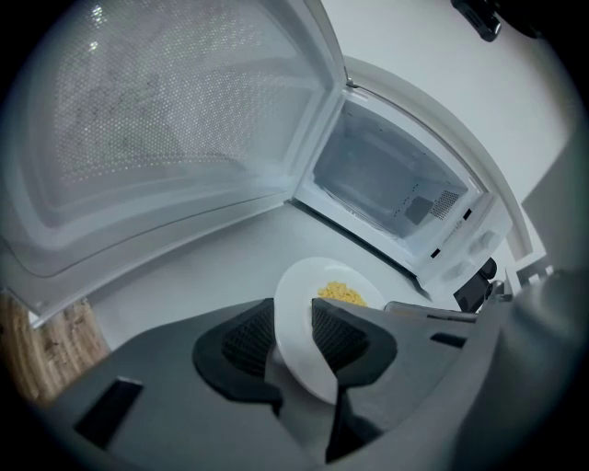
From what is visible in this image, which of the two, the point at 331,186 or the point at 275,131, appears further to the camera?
the point at 331,186

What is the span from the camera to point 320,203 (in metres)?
0.265

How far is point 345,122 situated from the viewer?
0.932 feet

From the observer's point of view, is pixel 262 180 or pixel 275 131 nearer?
pixel 275 131

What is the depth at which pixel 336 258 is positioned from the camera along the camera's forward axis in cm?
20.6

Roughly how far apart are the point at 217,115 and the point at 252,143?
49 mm

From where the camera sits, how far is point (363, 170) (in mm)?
423

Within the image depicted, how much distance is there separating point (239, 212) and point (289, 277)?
3.68 inches

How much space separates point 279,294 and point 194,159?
12.5 centimetres

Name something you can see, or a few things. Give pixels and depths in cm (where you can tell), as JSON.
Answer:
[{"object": "bowl", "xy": [299, 336]}, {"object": "food", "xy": [340, 294], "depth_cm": 13.3}]

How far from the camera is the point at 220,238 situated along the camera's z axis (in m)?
0.139

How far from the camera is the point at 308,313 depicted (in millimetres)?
108

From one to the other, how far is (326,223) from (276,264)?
0.577ft

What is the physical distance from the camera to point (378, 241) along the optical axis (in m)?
0.252

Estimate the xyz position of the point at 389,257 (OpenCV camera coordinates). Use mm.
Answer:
(200, 48, 255)

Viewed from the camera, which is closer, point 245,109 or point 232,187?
point 245,109

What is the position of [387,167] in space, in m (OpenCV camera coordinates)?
(0.310, -0.219, 0.384)

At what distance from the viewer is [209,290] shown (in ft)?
0.321
